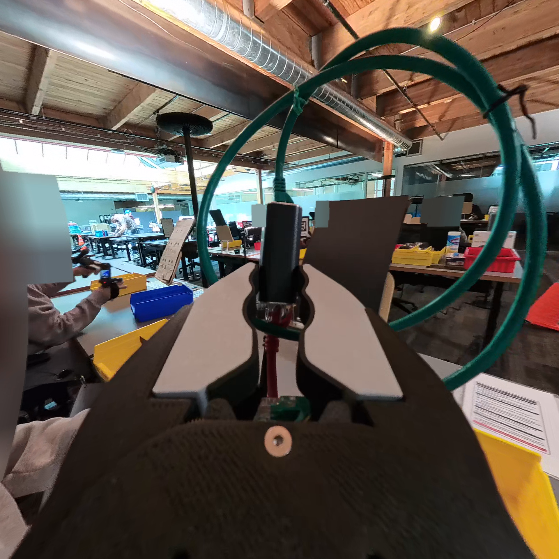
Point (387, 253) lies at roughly 2 ft from the camera.
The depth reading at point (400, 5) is 8 ft.
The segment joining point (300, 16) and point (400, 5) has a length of 4 ft.
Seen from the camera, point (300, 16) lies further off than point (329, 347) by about 9 ft.
